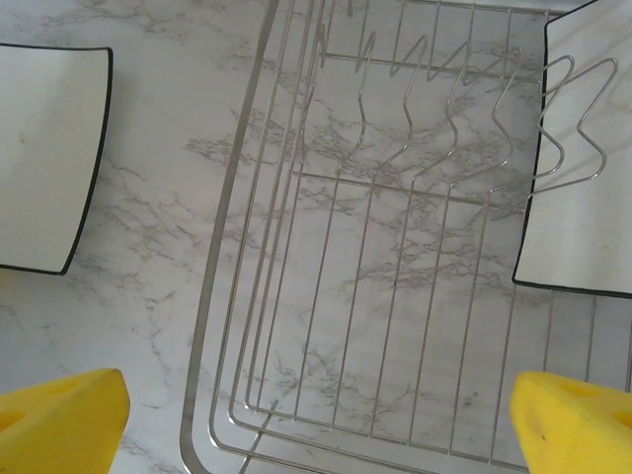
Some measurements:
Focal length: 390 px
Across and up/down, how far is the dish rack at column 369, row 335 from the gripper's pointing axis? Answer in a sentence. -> The in-plane displacement from the gripper axis to the dish rack at column 369, row 335 amounts to 4.3 cm to the right and 13.8 cm down.
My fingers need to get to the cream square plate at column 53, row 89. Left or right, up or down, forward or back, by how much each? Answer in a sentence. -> The TCP reaches the cream square plate at column 53, row 89 after a tool-frame translation of 26.6 cm to the left, 4.9 cm up and 34.0 cm forward.
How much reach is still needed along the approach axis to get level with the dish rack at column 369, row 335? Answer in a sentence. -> The fingertips would come level with the dish rack at column 369, row 335 after a forward move of 19.6 cm.
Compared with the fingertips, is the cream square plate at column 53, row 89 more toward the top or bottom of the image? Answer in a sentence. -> The cream square plate at column 53, row 89 is closer to the top edge than the fingertips.
